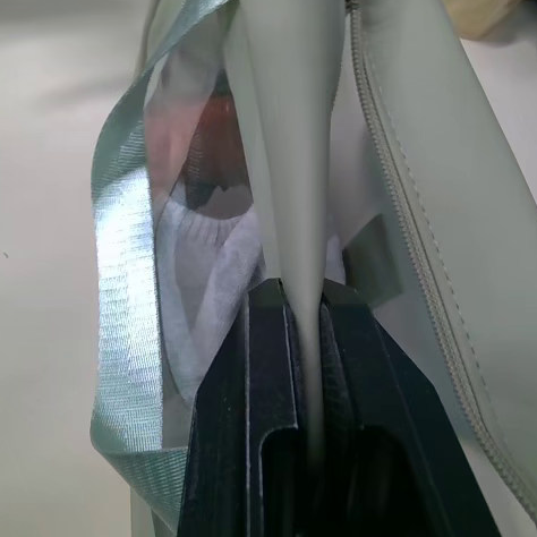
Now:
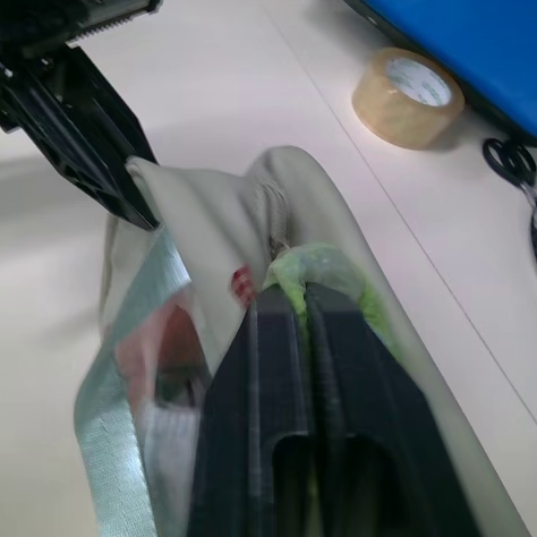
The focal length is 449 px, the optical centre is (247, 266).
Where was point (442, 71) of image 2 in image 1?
out of view
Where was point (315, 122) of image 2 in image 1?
out of view
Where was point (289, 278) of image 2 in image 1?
moved
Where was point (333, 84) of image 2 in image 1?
out of view
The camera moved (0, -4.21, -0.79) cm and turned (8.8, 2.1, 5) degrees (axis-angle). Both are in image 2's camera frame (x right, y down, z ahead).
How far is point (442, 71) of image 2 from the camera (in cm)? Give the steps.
Same point in image 1: out of view, so can't triangulate
Depth ≈ 44.1 cm
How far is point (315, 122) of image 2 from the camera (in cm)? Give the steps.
Same point in image 1: out of view, so can't triangulate
Depth ≈ 43.4 cm
